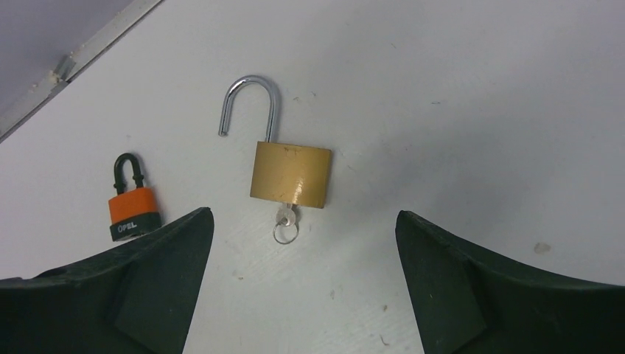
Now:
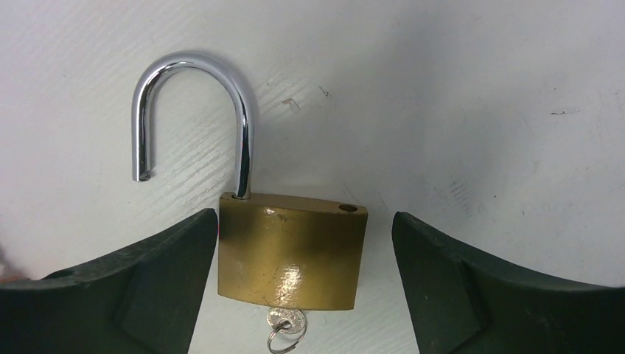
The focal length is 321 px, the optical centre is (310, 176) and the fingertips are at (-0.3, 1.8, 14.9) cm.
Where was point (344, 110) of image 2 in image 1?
[323, 102]
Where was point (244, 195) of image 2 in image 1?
[268, 140]
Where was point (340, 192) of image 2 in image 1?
[321, 144]
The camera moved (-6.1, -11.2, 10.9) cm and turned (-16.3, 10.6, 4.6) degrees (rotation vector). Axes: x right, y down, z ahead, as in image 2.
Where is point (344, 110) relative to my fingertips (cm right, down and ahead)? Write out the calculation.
Same point in image 1: (323, 102)
Lens distortion: small
With the camera's turn undone = (323, 102) rotated by (16.3, -10.6, -4.6) degrees = (250, -4)
Parallax in y = -4 - 110 = -114 px
Pixels from centre = -4 - 176 = -180 px
Depth = (focal length × move down - pixels from centre × move ahead) / parallax = (321 × (-11.2) - (-180) × 10.9) / (-114) = (-3595.2 - (-1962)) / (-114) = -1633.2 / (-114) = 14.3 cm
Right of the camera = (x - centre x) × depth / focal length = (344 - 310) × 14.3 / 321 = 1.5 cm
Down from the camera = (y - centre y) × depth / focal length = (110 - 176) × 14.3 / 321 = -2.9 cm
Offset = (right, down, depth) - fingertips = (1.5, -2.9, 14.3) - (-0.3, 1.8, 14.9) = (1.8, -4.7, -0.6) cm
Between the fingers? no
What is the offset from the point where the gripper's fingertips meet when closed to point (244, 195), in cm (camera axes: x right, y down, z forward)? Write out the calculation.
Same point in image 1: (268, 140)
Lens distortion: small
With the camera's turn undone = (268, 140) rotated by (16.3, -10.6, -4.6) degrees = (192, 44)
Parallax in y = 44 - 195 = -151 px
Pixels from centre = 44 - 176 = -132 px
Depth = (focal length × move down - pixels from centre × move ahead) / parallax = (321 × (-11.2) - (-132) × 10.9) / (-151) = (-3595.2 - (-1438.8)) / (-151) = -2156.4 / (-151) = 14.3 cm
Right of the camera = (x - centre x) × depth / focal length = (244 - 310) × 14.3 / 321 = -2.9 cm
Down from the camera = (y - centre y) × depth / focal length = (195 - 176) × 14.3 / 321 = 0.8 cm
Offset = (right, down, depth) - fingertips = (-2.9, 0.8, 14.3) - (-0.3, 1.8, 14.9) = (-2.6, -1.0, -0.6) cm
Between the fingers? maybe
